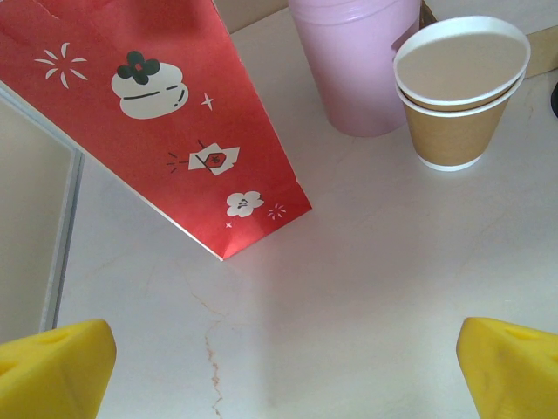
- Camera-to-point at 207,212 range (inches)? Digits only.
= 12
- What is the depth value of the point at 16,303 (inches)? Digits only.
= 17
- How far would I have to move to get from the point at 151,146 to the point at 207,212 in a straight line (inches)? Digits only.
= 3
- Farther one, the point at 163,37 or the point at 258,379?
= point at 258,379
- The point at 130,104 and the point at 457,94: which one is nearer to the camera?
= point at 130,104
- The point at 457,94 to the point at 258,379, how far (inches)? Digits only.
= 11
- Distance of the point at 151,146 from the lens (inches)? Digits only.
= 9
